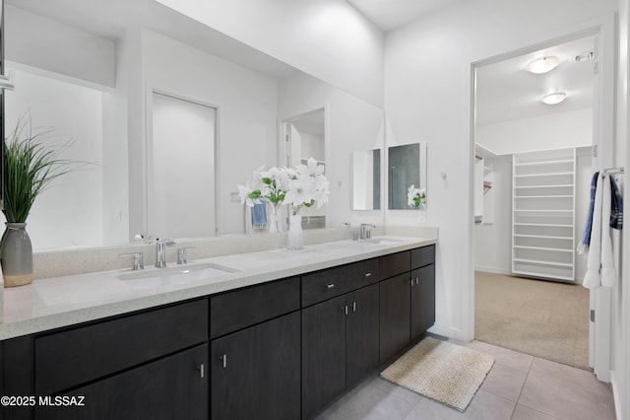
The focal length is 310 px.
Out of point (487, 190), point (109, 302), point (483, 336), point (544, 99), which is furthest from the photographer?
point (487, 190)

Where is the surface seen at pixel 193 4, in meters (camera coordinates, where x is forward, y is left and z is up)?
(1.64, 0.64, 1.08)

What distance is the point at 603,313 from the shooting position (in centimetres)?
199

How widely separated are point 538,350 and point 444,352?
77 cm

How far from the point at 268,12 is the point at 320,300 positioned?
182 centimetres

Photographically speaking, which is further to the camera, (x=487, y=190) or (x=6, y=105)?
(x=487, y=190)

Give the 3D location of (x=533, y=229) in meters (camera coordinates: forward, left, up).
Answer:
(5.05, -3.55, -0.31)

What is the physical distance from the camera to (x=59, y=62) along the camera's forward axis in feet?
4.14

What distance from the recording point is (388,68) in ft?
10.1

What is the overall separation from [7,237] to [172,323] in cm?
61

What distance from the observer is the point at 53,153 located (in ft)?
4.00

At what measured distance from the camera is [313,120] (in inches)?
92.3

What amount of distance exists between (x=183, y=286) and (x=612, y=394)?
98.2 inches

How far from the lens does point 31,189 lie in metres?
1.10

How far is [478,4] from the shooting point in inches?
99.9

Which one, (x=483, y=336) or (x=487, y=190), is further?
(x=487, y=190)

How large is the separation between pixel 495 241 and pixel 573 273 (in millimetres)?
1117

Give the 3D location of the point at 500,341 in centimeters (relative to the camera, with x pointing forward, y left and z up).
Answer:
(258, -154, -109)

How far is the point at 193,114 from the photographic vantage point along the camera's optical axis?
5.48 ft

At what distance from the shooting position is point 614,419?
163 cm

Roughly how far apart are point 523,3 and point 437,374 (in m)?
2.76

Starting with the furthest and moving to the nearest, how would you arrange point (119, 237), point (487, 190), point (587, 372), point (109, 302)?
point (487, 190), point (587, 372), point (119, 237), point (109, 302)

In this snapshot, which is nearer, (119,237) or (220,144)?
(119,237)
